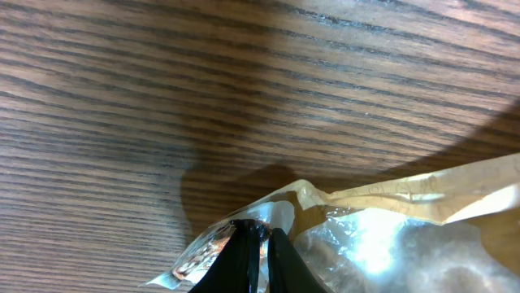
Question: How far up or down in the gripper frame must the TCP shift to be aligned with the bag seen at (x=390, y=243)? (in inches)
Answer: 0.3 inches down

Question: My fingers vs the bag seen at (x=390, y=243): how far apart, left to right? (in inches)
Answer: 2.1 inches right

